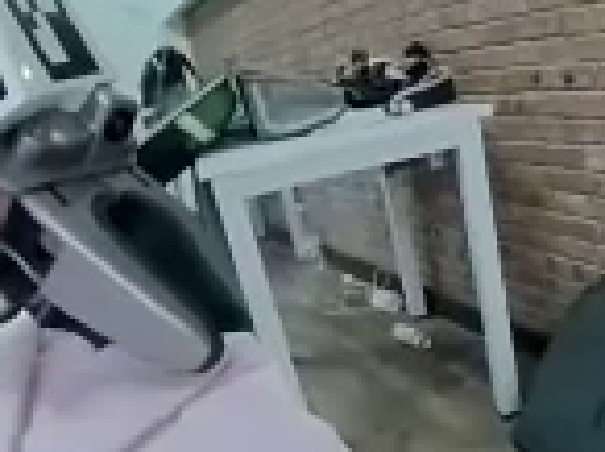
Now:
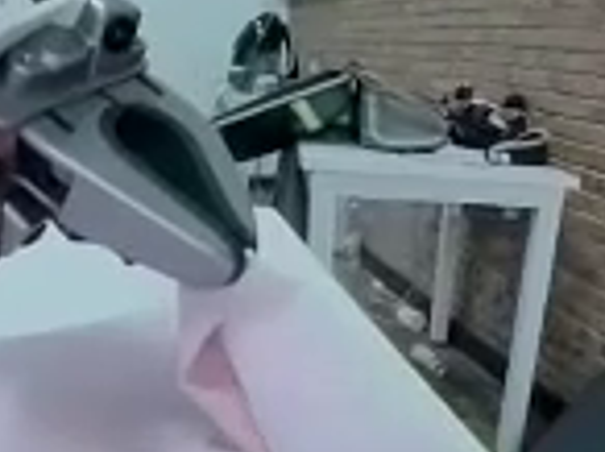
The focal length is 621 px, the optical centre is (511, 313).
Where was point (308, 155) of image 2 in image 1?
[207, 166]
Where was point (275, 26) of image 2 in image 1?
[173, 58]
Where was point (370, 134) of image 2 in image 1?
[266, 126]
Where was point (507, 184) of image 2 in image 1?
[418, 132]
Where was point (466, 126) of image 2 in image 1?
[362, 87]
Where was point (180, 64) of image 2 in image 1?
hidden
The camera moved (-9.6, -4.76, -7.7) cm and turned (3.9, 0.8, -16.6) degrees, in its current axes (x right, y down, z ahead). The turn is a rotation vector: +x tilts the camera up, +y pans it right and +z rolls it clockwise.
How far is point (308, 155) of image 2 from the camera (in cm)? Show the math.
Match in image 1: (207, 166)
Lens distortion: too large to triangulate
Depth ≈ 123.3 cm
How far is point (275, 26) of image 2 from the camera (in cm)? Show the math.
Match in image 1: (173, 58)
Lens distortion: too large to triangulate
Depth ≈ 274.4 cm
